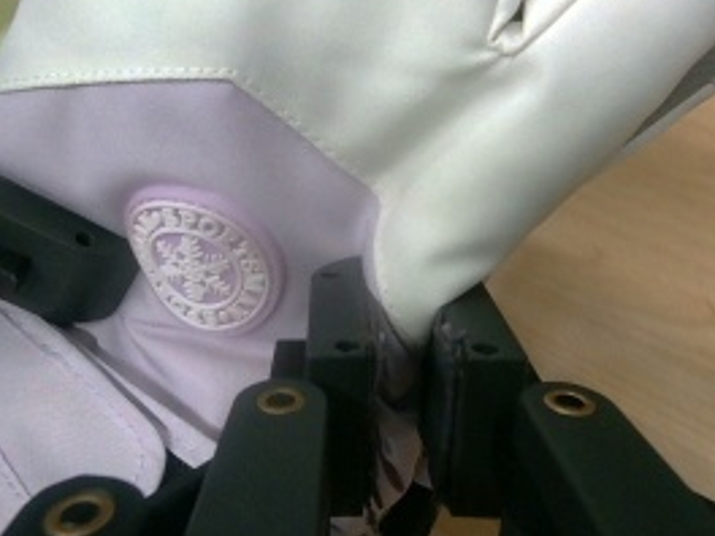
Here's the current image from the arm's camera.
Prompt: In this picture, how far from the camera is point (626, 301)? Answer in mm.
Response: 213

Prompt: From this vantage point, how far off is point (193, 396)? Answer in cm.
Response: 9.1

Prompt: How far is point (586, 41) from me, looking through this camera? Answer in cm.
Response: 7.3

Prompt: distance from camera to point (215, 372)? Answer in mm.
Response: 92

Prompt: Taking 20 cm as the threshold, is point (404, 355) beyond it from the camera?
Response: No

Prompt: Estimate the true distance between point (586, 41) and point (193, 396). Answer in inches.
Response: 2.9

